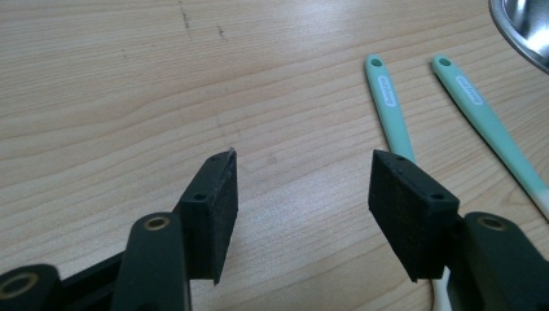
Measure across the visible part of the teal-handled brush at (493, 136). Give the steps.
Physical size ≈ 1.3 cm
Edges: (487, 141), (504, 128)
Size in the image = sqrt((504 - 487)^2 + (141 - 128)^2) = 21 px
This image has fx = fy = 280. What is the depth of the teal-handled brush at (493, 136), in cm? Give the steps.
Depth = focal length * physical size / size in the image = 280 * 1.3 / 21 = 17.3 cm
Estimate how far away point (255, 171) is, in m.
0.147
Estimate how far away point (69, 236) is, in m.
0.124
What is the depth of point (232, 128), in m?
0.157
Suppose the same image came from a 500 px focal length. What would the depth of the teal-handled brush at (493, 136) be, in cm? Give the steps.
Depth = focal length * physical size / size in the image = 500 * 1.3 / 21 = 31.0 cm
